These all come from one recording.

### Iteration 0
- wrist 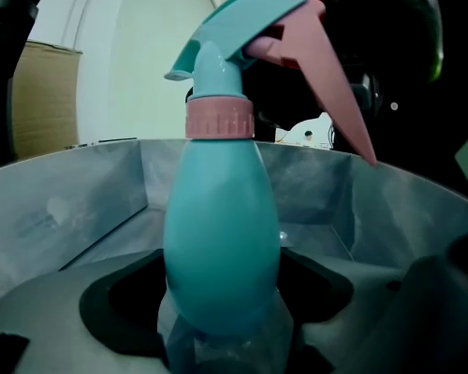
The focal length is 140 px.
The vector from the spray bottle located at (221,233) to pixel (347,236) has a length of 226 mm.
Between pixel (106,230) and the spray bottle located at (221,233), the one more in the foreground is the spray bottle located at (221,233).
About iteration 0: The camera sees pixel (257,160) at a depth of 62 mm.
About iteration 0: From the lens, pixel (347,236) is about 183 mm away.

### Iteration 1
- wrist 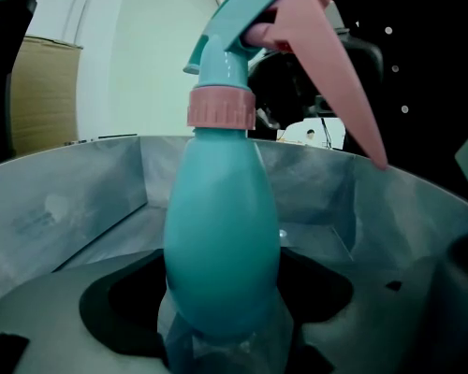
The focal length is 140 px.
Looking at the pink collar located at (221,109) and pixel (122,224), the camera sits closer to the pink collar located at (221,109).
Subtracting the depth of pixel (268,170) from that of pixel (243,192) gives -151 mm.
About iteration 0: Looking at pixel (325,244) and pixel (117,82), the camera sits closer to pixel (325,244).
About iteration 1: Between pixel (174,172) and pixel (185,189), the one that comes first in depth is pixel (185,189).
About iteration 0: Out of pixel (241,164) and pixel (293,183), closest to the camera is pixel (241,164).
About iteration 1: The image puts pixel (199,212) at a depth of 56 mm.
